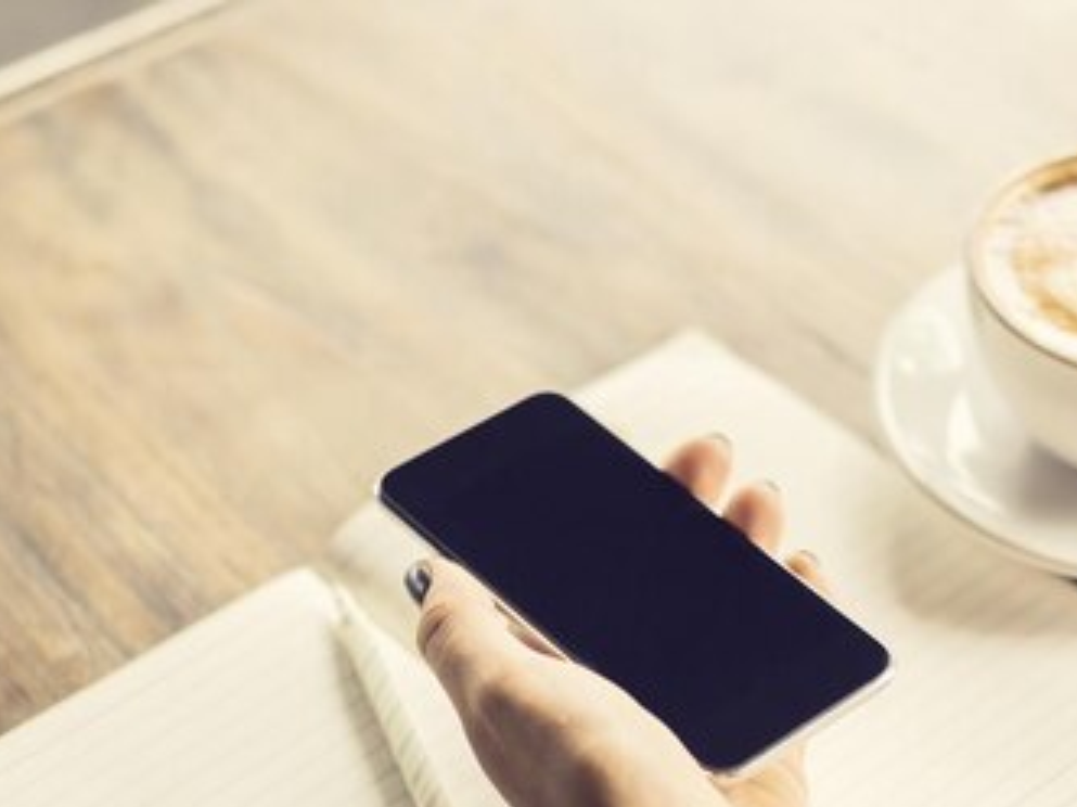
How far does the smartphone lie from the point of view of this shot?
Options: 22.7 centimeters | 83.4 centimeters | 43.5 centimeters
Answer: 83.4 centimeters
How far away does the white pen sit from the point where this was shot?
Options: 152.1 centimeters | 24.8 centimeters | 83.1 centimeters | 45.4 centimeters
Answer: 83.1 centimeters
